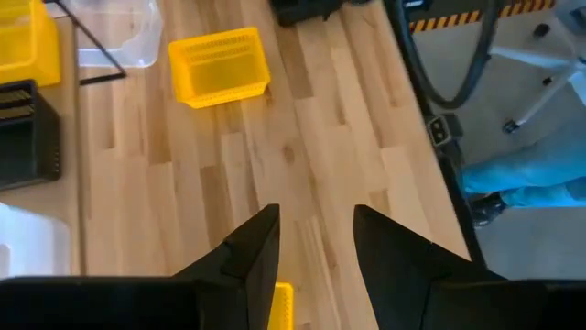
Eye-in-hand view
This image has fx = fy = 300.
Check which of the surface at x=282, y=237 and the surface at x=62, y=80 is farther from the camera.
the surface at x=282, y=237
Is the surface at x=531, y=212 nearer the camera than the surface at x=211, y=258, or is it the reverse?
the surface at x=211, y=258
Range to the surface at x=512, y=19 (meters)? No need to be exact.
1.65 m
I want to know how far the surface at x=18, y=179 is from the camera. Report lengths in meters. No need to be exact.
0.31 m
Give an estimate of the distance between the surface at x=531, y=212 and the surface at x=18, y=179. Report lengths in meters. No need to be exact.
1.60 m
